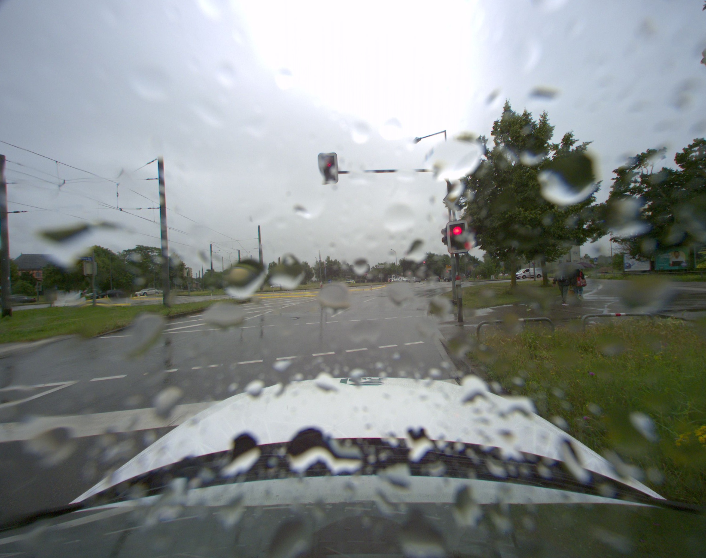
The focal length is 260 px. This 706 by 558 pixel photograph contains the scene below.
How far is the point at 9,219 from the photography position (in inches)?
569

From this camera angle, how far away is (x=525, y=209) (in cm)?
1664

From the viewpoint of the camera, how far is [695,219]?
29939 mm

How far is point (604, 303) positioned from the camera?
411 inches

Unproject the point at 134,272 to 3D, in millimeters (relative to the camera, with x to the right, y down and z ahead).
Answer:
(-60697, -1225, 71741)

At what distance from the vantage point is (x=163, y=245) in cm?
1448

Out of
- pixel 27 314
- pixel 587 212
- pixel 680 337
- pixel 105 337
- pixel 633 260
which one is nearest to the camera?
pixel 680 337

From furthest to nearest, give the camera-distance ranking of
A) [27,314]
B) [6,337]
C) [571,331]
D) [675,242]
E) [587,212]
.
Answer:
[675,242]
[587,212]
[27,314]
[6,337]
[571,331]

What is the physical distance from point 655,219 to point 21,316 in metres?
59.9

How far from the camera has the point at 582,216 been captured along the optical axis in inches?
810

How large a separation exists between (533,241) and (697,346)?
659 inches

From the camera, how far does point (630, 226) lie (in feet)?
113

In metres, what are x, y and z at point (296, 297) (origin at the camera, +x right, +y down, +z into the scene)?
(-4.97, 1.62, 21.37)

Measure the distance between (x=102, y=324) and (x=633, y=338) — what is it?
45.1 feet

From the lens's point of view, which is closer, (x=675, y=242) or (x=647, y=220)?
(x=675, y=242)

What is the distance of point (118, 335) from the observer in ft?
26.7

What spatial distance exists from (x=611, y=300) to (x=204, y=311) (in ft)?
60.3

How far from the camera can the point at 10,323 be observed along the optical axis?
1226 cm

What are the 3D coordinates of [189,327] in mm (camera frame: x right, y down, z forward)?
(-5629, 1644, 8848)

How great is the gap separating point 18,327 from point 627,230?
55083 mm

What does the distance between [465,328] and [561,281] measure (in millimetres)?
6531

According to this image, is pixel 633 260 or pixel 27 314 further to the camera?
pixel 633 260

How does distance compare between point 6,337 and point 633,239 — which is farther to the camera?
point 633,239
